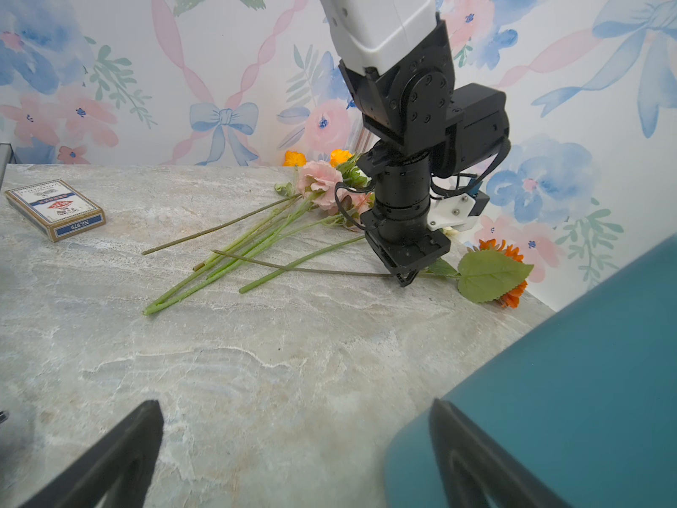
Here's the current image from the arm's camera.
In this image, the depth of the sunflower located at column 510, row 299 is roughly 480 millimeters.
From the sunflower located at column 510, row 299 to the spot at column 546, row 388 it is 384 millimeters.
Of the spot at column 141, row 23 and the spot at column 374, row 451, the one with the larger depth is the spot at column 141, row 23.
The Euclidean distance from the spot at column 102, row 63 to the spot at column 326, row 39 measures 414 millimeters.
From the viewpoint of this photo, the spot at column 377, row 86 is 211 millimeters away.
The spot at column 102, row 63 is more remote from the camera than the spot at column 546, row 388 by 247 millimeters.
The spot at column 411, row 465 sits 195 millimeters from the camera.
